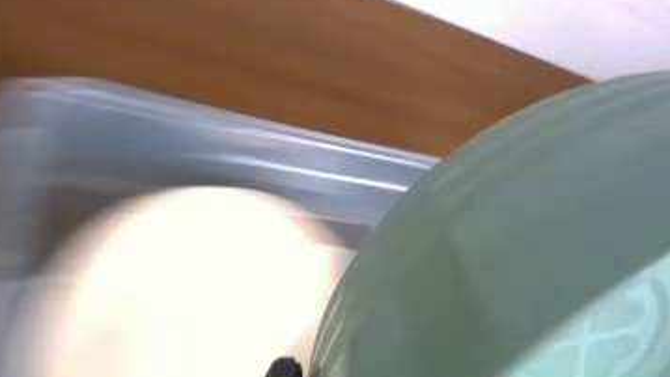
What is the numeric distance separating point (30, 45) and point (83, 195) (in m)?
0.109

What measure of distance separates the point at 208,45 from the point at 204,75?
2.5 centimetres

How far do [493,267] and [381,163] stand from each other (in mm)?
438

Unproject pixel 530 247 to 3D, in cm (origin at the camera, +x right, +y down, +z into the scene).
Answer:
(2.1, 0.6, 6.7)

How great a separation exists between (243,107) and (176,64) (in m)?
0.059

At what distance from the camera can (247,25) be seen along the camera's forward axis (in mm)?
484

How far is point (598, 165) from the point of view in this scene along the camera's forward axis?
0.071 metres

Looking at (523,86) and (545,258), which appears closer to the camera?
(545,258)

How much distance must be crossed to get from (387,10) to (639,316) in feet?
1.582

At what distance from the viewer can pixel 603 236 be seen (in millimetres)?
61

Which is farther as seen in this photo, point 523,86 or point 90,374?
point 523,86

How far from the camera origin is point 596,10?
559mm

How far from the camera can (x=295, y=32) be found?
1.657 feet

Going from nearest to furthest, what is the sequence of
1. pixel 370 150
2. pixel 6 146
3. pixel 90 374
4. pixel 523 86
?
pixel 90 374
pixel 6 146
pixel 370 150
pixel 523 86

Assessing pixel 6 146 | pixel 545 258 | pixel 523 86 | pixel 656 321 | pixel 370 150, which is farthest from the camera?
pixel 523 86

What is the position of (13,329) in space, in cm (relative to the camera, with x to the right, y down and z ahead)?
(-18.6, 8.1, 34.5)

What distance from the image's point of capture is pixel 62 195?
1.241 feet

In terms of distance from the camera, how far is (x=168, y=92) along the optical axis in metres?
0.439

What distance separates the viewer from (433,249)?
0.257 ft

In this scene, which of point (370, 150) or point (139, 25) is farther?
point (370, 150)

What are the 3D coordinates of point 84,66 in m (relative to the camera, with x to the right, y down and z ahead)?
(-0.174, -0.085, 0.413)

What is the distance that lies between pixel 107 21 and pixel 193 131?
0.100m

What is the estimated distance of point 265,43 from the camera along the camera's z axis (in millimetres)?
489
